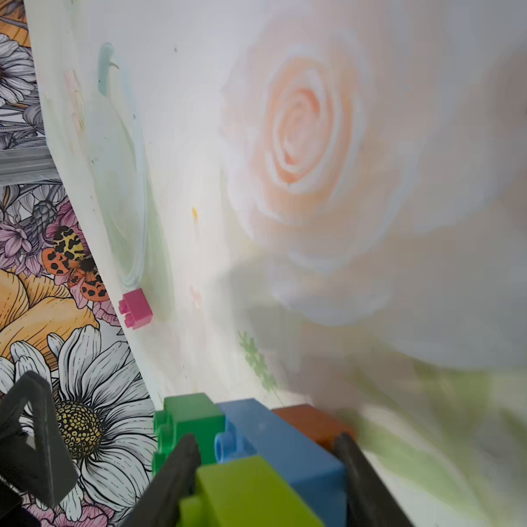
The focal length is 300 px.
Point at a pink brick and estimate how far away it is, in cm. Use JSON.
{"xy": [134, 308], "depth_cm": 31.0}
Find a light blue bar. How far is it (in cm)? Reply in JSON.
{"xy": [285, 442], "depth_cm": 8.9}
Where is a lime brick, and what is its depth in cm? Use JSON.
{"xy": [243, 493], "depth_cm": 6.4}
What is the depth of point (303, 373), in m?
0.134
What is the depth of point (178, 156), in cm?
15.9
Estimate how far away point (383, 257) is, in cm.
8.4
